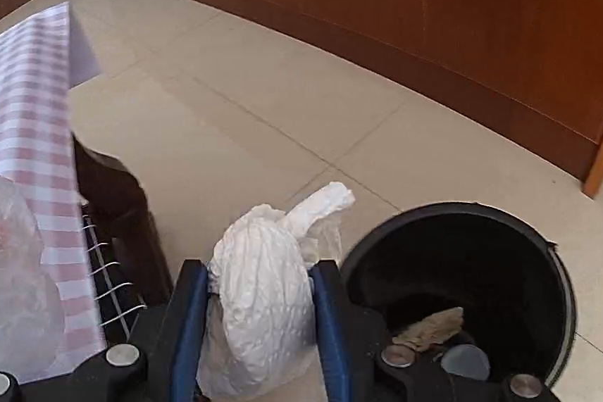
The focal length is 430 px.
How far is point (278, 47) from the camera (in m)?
1.150
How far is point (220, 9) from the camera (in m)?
1.406
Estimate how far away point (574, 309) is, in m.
0.297
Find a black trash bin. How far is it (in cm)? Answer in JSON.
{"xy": [433, 258], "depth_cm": 46.5}
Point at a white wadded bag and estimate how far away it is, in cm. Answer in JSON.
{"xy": [260, 303], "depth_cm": 9.2}
